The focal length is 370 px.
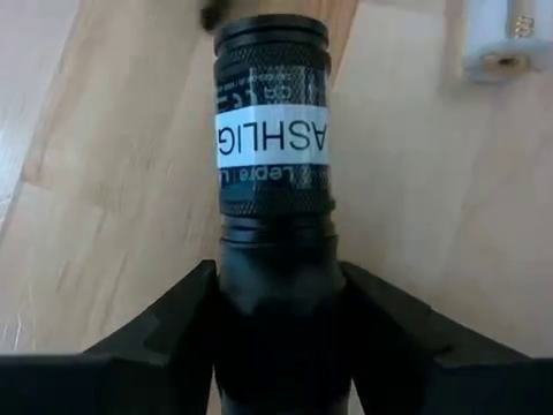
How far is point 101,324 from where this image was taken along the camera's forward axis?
0.364ft

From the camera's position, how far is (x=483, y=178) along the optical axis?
0.378 ft

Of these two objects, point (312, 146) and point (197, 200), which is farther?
point (197, 200)

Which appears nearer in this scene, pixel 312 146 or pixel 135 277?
pixel 312 146

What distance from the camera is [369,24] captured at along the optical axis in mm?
121

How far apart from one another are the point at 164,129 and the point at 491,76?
0.331 feet

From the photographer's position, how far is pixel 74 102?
0.121 meters

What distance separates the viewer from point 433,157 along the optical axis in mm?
116

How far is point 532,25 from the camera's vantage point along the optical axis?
0.349ft

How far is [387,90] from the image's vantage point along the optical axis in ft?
0.389

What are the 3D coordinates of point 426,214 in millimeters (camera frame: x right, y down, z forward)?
(44, 2, 114)

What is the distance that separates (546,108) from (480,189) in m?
0.031

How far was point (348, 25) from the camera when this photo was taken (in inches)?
4.78

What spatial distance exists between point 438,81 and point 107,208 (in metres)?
0.110

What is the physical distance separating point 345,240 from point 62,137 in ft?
0.321

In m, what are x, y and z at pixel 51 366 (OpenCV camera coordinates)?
(-0.022, 0.015, 0.034)

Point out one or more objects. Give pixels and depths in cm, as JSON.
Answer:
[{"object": "white battery holder", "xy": [504, 36], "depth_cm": 10.7}, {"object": "black flashlight", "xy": [274, 138], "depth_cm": 7.9}]
